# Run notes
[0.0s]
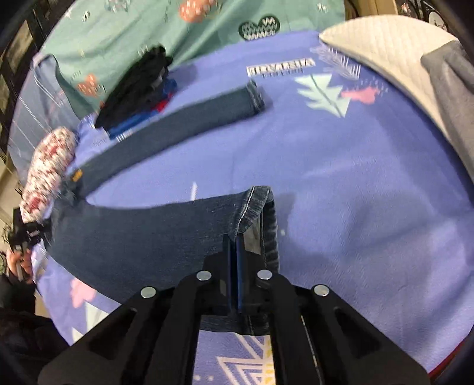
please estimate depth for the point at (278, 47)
That's 38.7 centimetres.
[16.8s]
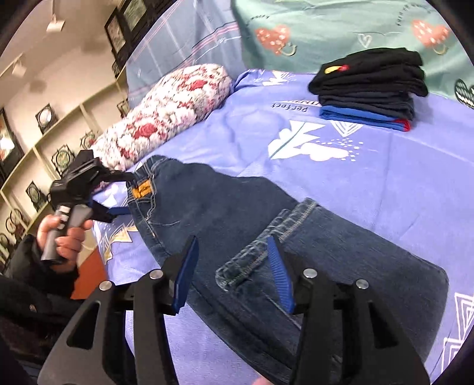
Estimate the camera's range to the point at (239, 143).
I'd estimate 40.8 centimetres.
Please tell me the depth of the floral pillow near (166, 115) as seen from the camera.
Close to 56.8 centimetres.
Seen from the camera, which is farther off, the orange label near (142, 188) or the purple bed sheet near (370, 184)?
The orange label is farther.
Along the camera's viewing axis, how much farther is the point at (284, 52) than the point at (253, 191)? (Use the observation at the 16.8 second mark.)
27.7 centimetres, approximately.
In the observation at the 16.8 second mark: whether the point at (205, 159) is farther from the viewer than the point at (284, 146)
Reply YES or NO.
YES
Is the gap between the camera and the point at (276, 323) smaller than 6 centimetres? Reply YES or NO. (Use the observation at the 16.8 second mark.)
NO
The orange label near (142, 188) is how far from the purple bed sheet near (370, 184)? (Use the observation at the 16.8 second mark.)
39.4 centimetres or so.
